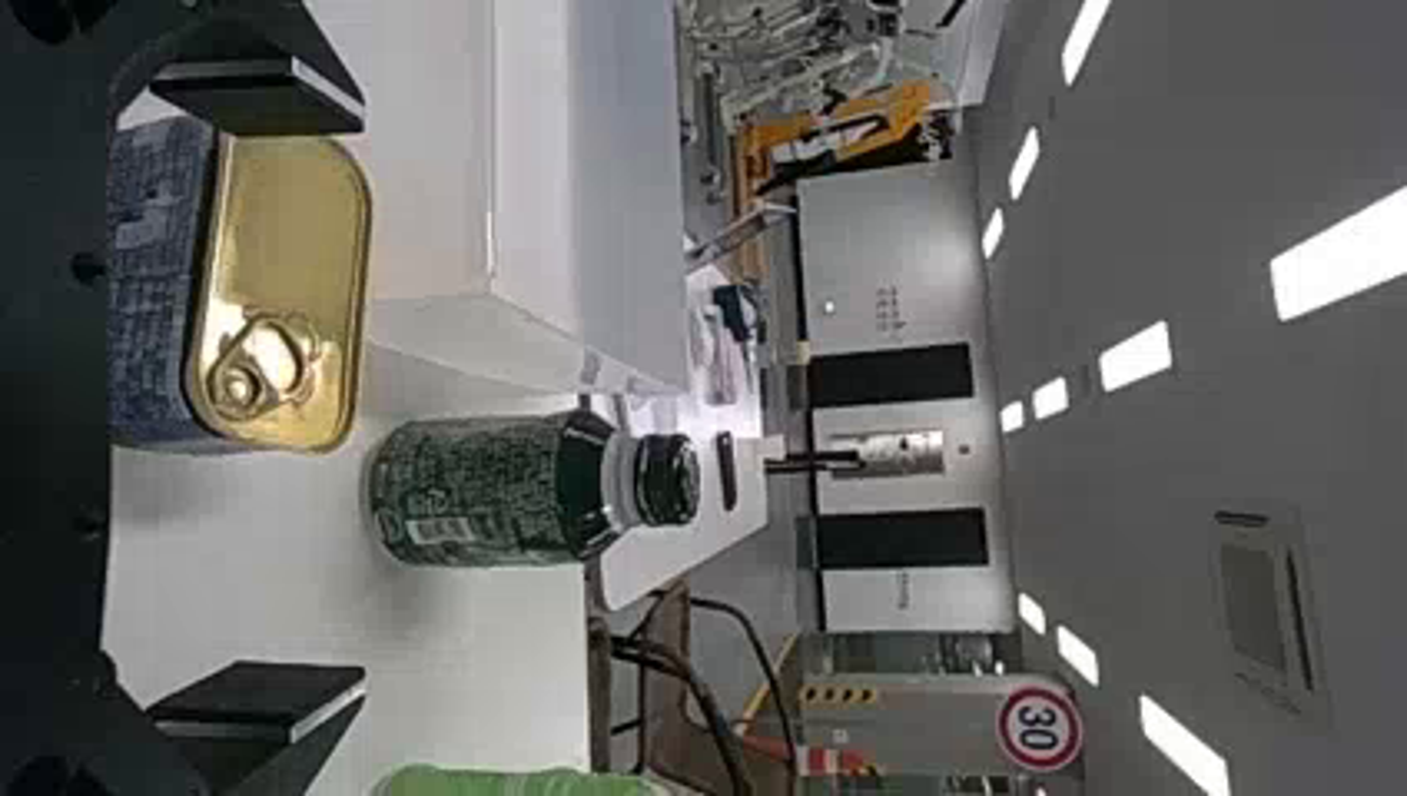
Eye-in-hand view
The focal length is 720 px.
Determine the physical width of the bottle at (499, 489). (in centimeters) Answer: 5.8 centimeters
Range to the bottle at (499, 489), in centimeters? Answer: 28.1 centimeters
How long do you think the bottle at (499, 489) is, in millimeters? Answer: 134 millimeters
